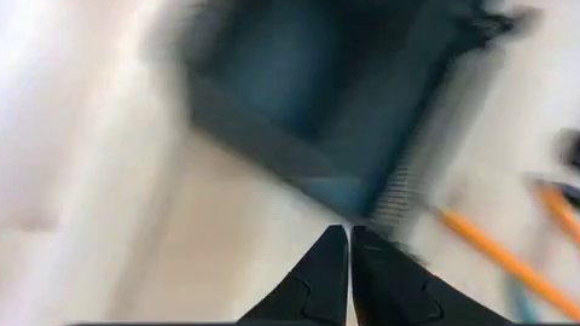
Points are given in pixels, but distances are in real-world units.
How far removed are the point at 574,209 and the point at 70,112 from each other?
276 millimetres

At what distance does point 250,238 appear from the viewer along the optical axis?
0.613ft

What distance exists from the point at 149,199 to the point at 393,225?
12.0 cm

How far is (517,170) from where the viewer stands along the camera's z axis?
0.721 feet

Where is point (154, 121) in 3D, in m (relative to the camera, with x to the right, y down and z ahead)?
(-0.061, -0.019, 0.182)

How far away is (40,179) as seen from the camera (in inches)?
6.73

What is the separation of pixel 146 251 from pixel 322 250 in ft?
0.386

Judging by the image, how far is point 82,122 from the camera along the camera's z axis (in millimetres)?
176

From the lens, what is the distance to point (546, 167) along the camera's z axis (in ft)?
0.735

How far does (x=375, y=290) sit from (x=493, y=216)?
0.170 meters

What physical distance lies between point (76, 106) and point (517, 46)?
0.237 metres

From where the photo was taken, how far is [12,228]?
168 mm

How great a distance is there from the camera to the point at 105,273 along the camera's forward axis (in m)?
0.173

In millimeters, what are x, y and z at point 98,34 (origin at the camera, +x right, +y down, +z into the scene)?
(-85, -57, 179)

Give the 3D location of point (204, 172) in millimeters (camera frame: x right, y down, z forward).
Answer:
(-39, 4, 185)

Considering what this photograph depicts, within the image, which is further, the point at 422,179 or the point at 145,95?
the point at 422,179

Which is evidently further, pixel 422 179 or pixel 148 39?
pixel 422 179

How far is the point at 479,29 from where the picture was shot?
21.7 centimetres

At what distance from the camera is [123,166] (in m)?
0.178

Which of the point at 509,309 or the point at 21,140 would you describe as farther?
the point at 509,309

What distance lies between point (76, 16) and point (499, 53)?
0.220 metres
